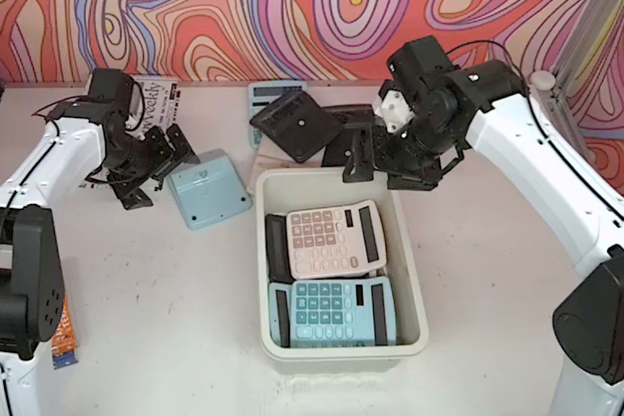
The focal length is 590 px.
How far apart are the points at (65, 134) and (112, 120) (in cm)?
7.3
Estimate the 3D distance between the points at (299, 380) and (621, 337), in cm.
47.4
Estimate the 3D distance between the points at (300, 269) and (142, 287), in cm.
25.7
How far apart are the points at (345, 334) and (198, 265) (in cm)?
27.1
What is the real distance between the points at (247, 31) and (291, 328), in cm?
58.8
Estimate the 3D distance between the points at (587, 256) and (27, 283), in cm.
48.1
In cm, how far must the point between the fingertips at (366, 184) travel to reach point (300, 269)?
17.1
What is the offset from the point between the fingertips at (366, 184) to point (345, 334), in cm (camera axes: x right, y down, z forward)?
-3.1, 20.9, -1.4
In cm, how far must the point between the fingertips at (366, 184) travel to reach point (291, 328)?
23.1
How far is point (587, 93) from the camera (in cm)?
118.2
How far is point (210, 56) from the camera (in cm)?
121.6
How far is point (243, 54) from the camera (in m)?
1.216
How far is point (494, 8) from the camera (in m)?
1.134
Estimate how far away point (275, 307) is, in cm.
86.5
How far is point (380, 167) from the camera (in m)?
0.736
